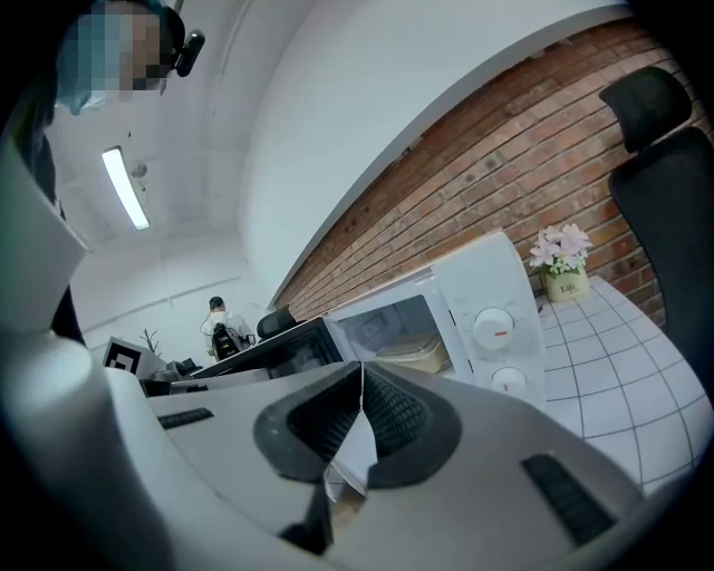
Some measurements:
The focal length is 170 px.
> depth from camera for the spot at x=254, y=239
Around 1.94 metres
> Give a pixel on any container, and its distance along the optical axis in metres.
x=417, y=352, 0.31 metres
